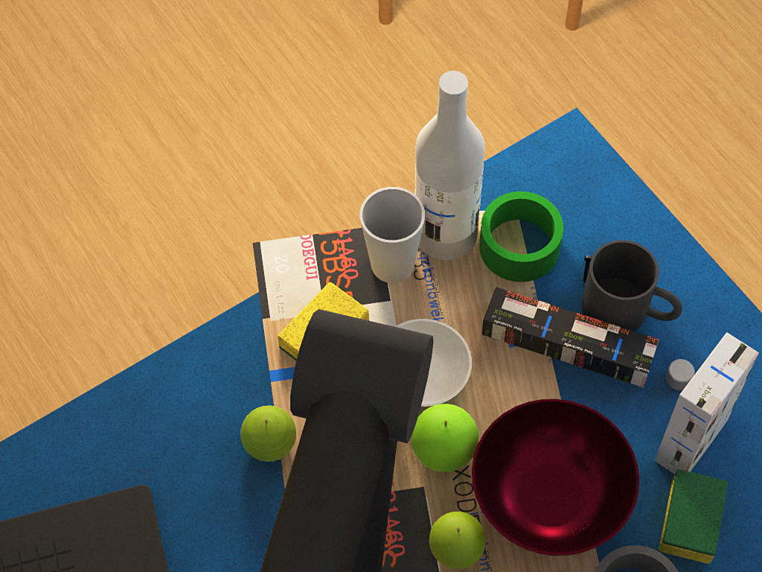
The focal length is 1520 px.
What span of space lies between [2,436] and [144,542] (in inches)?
43.79

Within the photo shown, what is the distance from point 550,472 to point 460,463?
0.351 feet

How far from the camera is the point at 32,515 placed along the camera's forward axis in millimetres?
1645

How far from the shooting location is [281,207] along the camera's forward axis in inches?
113.55

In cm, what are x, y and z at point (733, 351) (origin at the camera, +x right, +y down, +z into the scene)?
(36.1, 6.7, 155.1)

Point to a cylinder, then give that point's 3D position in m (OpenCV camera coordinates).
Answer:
[679, 374], at (0.336, 0.099, 1.706)

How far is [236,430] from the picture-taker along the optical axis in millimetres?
1704

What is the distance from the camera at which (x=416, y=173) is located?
1.696m

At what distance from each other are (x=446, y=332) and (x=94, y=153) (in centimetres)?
139.9

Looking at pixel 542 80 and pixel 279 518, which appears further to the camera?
pixel 542 80

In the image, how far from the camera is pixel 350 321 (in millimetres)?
1200

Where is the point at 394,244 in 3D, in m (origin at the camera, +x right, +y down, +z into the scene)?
(0.015, -0.046, 1.694)

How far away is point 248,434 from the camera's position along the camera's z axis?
1.647 metres

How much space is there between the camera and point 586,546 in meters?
1.592

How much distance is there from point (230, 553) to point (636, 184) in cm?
66.8

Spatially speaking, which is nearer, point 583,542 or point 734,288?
point 583,542

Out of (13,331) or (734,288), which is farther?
(13,331)

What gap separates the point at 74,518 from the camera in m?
1.643
